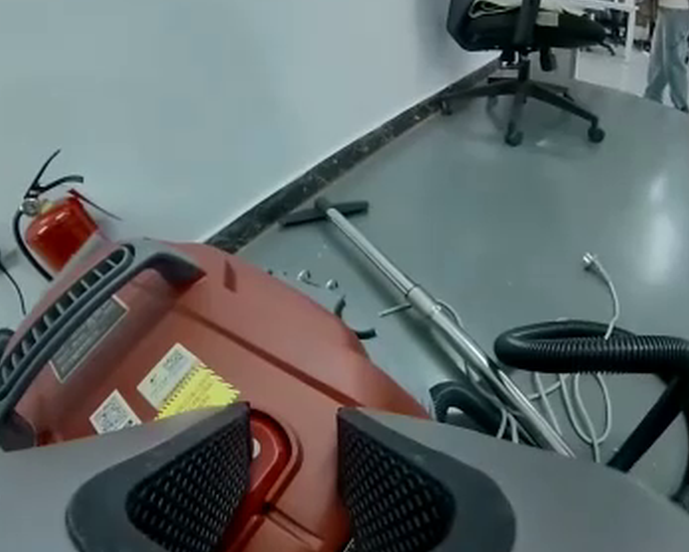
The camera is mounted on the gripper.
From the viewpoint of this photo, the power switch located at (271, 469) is 0.106 m away.
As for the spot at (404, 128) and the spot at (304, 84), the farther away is the spot at (404, 128).
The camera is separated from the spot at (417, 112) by 1.218 m.
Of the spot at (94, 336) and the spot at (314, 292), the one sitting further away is the spot at (314, 292).
